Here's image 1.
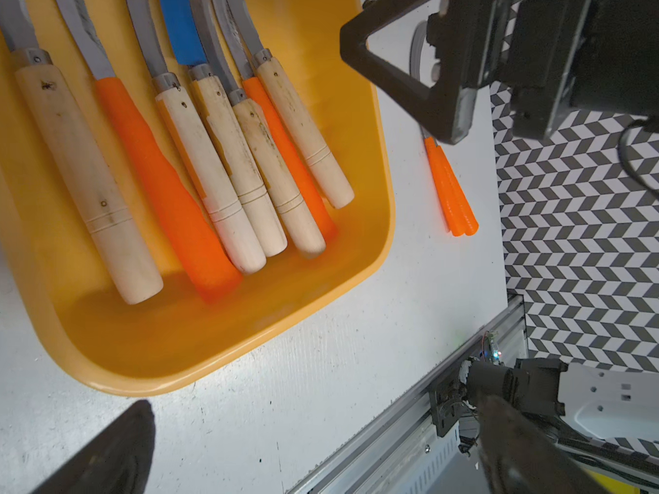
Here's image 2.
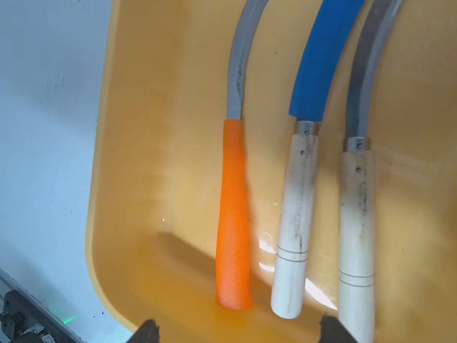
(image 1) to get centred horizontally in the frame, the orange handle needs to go right.
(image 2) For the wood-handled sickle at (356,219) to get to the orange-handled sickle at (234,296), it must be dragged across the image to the left.
